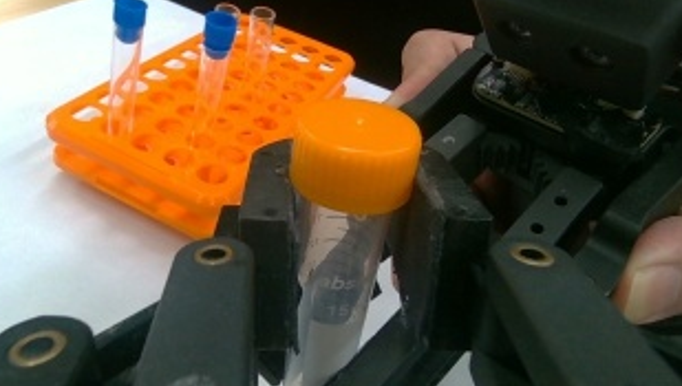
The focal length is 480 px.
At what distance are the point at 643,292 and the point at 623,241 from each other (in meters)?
0.011

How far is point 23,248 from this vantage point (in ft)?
0.811

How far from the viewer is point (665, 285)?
10.9cm

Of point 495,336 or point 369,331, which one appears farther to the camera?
point 369,331

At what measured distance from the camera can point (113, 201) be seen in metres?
0.290

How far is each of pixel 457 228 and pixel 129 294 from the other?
0.723 ft

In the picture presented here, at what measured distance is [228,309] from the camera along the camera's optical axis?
61 mm

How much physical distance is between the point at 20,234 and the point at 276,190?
0.782 ft

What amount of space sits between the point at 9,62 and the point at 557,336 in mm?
447

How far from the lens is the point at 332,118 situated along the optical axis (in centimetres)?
8.7

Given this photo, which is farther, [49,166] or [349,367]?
[49,166]

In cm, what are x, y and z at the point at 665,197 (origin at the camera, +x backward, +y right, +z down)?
(-11.5, 7.2, 0.1)

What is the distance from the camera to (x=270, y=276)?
78mm

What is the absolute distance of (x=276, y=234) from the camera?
77 millimetres

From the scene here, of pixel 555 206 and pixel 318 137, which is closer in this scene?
pixel 318 137

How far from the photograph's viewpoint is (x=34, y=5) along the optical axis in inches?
19.18

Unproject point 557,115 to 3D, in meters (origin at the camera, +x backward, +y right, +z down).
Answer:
(-0.132, 0.057, -0.021)
